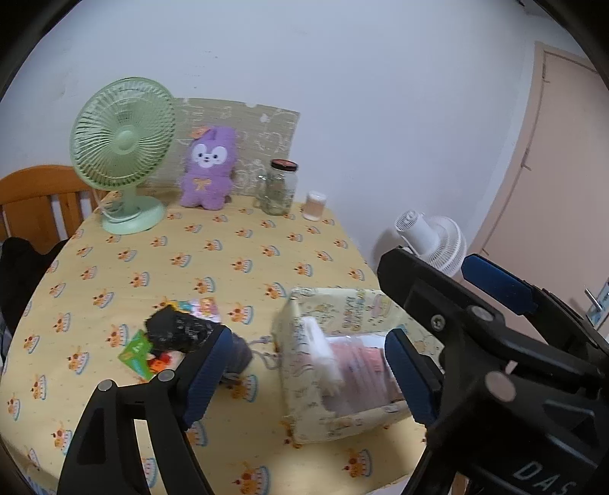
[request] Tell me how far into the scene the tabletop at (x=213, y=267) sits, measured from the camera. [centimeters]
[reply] about 39.6 centimeters
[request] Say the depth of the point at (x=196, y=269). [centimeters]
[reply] about 37.8 centimeters
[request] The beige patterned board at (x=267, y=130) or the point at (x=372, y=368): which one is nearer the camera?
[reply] the point at (x=372, y=368)
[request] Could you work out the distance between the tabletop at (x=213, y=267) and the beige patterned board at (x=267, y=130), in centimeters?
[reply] about 42.0 centimeters
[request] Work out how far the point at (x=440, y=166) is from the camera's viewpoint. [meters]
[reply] about 0.770 meters
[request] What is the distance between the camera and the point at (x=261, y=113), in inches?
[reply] about 20.9 inches
